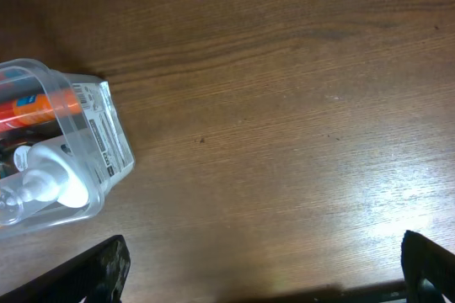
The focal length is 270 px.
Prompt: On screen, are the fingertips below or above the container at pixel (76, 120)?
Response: Below

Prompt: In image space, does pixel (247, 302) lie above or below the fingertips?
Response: Below

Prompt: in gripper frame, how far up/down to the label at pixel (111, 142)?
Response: Down by 3.6 centimeters

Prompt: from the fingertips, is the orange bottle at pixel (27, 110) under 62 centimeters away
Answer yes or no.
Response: Yes

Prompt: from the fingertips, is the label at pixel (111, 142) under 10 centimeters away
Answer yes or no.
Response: No

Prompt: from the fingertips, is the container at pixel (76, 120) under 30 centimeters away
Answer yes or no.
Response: Yes

